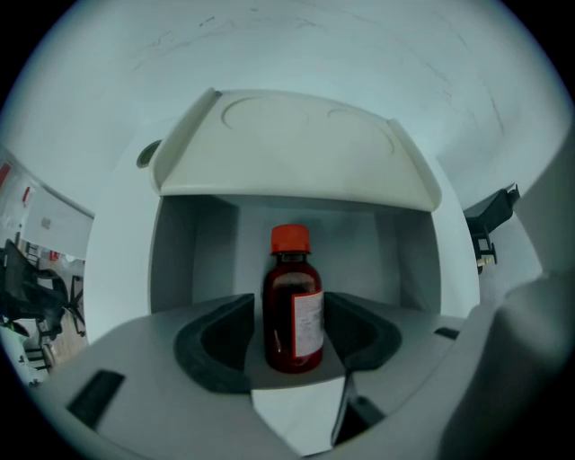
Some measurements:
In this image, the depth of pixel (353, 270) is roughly 12.7 centimetres.
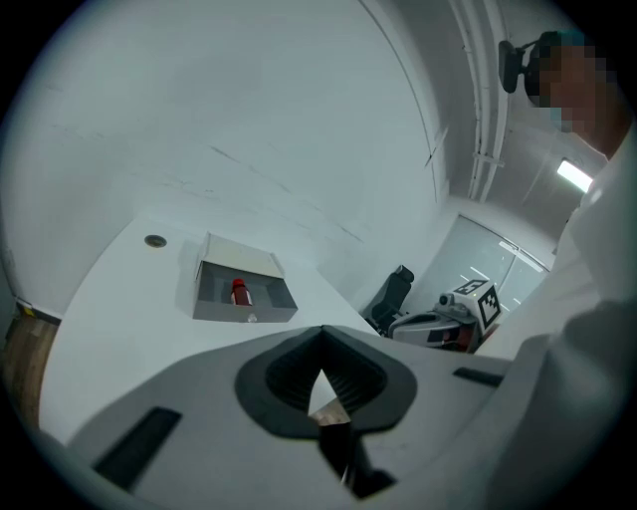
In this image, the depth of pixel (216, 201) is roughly 43.3 centimetres.
